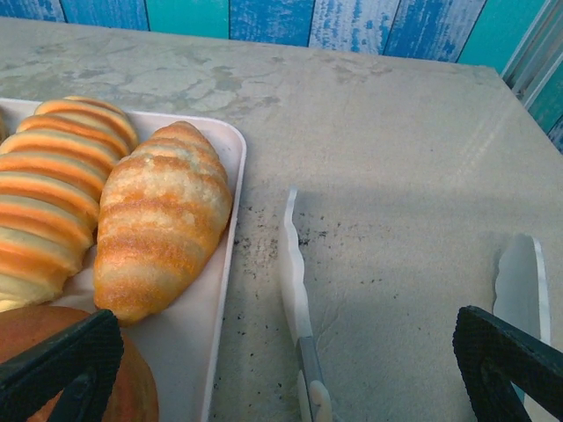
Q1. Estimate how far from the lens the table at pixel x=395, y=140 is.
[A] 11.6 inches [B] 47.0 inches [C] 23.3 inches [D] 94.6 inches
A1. [A] 11.6 inches

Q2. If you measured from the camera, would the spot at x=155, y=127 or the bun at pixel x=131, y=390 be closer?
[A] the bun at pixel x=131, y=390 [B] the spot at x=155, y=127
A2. [A] the bun at pixel x=131, y=390

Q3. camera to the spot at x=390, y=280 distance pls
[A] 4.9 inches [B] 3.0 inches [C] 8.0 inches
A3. [C] 8.0 inches

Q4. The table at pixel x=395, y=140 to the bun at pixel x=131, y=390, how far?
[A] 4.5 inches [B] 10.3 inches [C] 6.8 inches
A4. [B] 10.3 inches

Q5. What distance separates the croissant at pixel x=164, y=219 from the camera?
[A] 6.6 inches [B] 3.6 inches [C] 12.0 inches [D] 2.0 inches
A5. [A] 6.6 inches

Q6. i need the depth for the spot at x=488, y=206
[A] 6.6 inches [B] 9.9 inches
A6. [B] 9.9 inches

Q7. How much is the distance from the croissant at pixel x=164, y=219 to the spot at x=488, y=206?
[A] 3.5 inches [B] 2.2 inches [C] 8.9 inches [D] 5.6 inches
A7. [C] 8.9 inches

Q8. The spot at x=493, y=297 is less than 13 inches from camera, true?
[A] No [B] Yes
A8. [B] Yes

